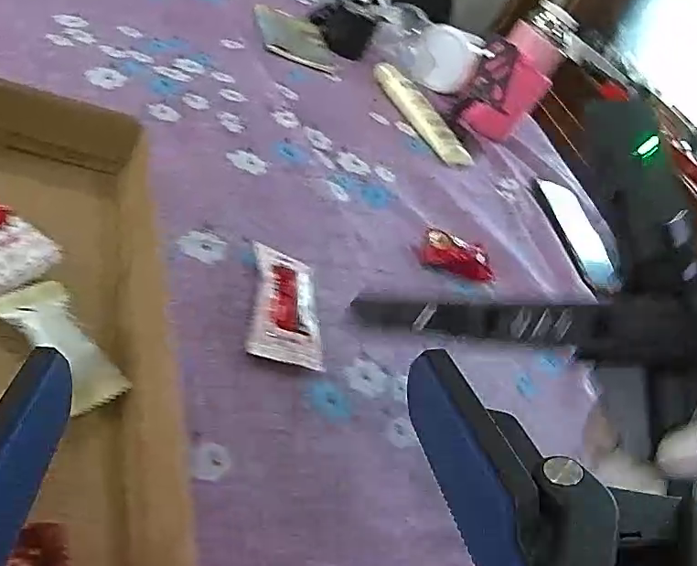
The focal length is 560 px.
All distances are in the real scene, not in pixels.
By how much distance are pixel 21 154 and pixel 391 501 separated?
0.841 ft

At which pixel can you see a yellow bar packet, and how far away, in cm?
[420,115], 57.0 cm

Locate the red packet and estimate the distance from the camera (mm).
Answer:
(452, 257), 415 mm

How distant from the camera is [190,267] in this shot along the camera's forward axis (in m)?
0.28

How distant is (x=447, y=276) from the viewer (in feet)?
1.36

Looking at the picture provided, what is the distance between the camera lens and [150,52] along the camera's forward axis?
39.9 centimetres

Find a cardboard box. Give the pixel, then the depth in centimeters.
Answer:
(159, 306), 20.5 centimeters

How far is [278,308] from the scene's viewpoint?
291mm

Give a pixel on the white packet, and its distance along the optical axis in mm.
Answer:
[286, 316], 291 mm

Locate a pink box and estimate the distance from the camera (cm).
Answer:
(518, 90), 62.7 cm

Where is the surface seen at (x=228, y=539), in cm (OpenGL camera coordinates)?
(-4.2, -10.0, -19.7)

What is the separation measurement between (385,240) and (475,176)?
0.22 metres

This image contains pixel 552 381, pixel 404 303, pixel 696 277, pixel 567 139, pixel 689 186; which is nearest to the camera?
pixel 696 277

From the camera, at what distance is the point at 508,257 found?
19.25 inches

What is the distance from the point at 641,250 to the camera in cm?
19.3

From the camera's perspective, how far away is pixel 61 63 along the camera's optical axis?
12.76 inches

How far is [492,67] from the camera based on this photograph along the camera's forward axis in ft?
1.95

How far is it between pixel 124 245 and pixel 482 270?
27.9 cm

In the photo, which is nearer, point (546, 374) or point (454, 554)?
point (454, 554)

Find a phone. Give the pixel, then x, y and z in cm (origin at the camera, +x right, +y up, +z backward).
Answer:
(583, 232), at (27.3, 4.9, -60.9)

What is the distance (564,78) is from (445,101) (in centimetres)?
94.6

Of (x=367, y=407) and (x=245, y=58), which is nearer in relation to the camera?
(x=367, y=407)

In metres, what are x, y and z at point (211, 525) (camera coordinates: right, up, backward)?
(-0.048, -0.095, -0.198)
